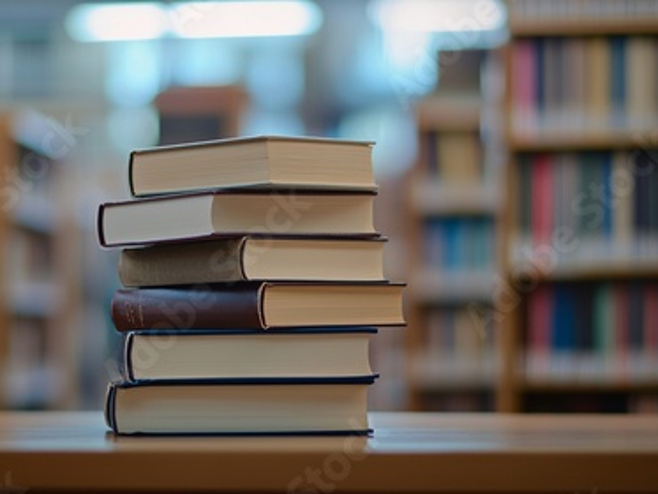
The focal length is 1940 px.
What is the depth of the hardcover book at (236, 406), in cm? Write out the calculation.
Edges: (103, 410), (366, 408)
Actual span ≈ 21.3 cm
Apparent span = sqrt((366 - 103)^2 + (410 - 408)^2) = 263 px
Distance from the camera = focal length * actual span / apparent span = 1940 * 21.3 / 263 = 157.1 cm
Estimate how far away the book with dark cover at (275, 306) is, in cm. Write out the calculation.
Edges: (110, 308), (403, 303)
Actual span ≈ 23.9 cm
Apparent span = sqrt((403 - 110)^2 + (308 - 303)^2) = 293 px
Distance from the camera = focal length * actual span / apparent span = 1940 * 23.9 / 293 = 158.2 cm
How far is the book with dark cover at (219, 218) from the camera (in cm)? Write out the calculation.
Edges: (96, 224), (373, 210)
Actual span ≈ 23.0 cm
Apparent span = sqrt((373 - 96)^2 + (224 - 210)^2) = 277 px
Distance from the camera = focal length * actual span / apparent span = 1940 * 23.0 / 277 = 161.1 cm
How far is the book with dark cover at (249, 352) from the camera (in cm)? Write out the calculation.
Edges: (124, 357), (369, 353)
Actual span ≈ 19.8 cm
Apparent span = sqrt((369 - 124)^2 + (357 - 353)^2) = 245 px
Distance from the camera = focal length * actual span / apparent span = 1940 * 19.8 / 245 = 156.8 cm
